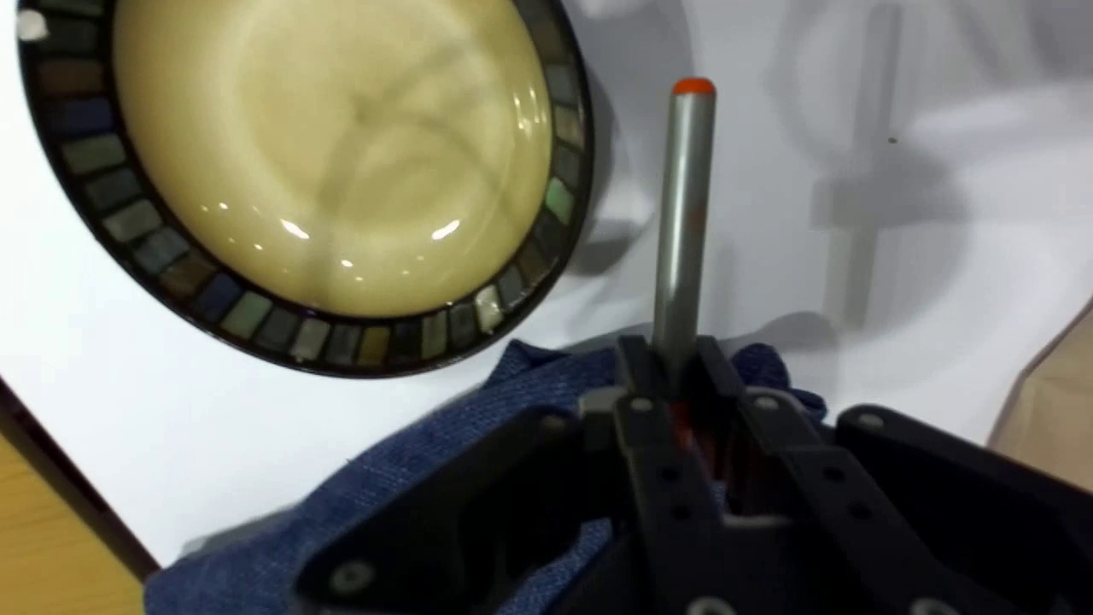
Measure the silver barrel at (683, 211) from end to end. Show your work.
Real size: about 7.1 cm
Opposite edges: (670, 379), (695, 78)
Apparent size = sqrt((695 - 670)^2 + (379 - 78)^2) = 302 px
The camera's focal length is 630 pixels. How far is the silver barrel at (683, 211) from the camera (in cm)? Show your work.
Depth = focal length * real size / apparent size = 630 * 7.1 / 302 = 14.8 cm
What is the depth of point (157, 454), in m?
0.39
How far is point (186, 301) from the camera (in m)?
0.25
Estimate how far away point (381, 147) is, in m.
0.27
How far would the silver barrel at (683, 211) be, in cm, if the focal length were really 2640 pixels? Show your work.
Depth = focal length * real size / apparent size = 2640 * 7.1 / 302 = 62.1 cm
